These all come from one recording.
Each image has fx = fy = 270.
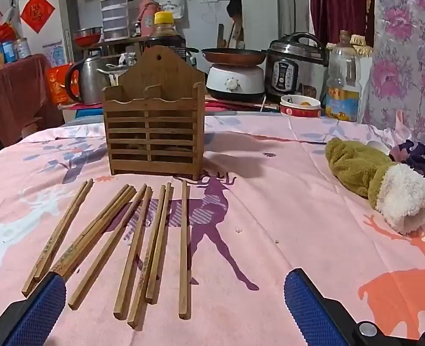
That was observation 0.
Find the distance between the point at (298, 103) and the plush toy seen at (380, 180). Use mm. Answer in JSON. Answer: {"result_mm": 506}
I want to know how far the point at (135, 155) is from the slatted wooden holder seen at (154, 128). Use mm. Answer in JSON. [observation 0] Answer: {"result_mm": 55}
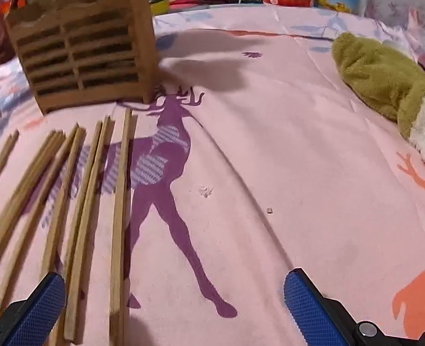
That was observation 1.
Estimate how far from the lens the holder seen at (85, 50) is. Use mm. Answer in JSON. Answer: {"result_mm": 222}
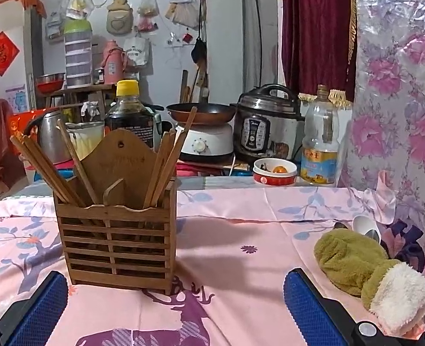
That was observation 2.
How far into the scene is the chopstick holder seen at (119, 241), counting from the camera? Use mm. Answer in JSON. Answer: {"result_mm": 293}
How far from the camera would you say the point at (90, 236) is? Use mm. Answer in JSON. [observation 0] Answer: {"result_mm": 253}
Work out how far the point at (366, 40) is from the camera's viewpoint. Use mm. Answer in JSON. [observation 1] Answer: {"result_mm": 237}
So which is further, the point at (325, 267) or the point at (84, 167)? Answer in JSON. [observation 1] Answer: {"result": "point at (84, 167)"}
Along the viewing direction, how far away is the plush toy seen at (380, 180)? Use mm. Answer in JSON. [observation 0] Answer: {"result_mm": 302}
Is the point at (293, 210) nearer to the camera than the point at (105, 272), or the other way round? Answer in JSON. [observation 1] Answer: {"result": "point at (105, 272)"}
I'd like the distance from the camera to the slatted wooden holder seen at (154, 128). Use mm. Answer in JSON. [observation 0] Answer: {"result_mm": 373}
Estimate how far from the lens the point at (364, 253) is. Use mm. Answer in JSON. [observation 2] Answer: {"result_mm": 308}
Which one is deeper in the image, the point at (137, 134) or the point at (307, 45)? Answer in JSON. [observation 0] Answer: {"result": "point at (307, 45)"}
